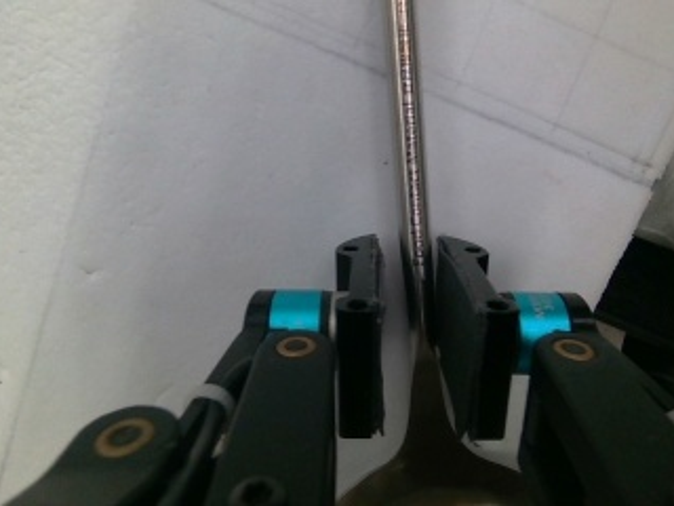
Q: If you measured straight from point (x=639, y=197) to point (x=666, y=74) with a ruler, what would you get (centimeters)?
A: 2.7 centimeters
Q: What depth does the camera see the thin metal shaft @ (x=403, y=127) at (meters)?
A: 0.100 meters
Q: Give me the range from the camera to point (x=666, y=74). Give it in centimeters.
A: 9.6 centimeters
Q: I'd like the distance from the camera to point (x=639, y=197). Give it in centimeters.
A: 10.1 centimeters
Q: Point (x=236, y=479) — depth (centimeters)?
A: 4.6 centimeters
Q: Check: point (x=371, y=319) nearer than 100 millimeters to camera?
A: yes
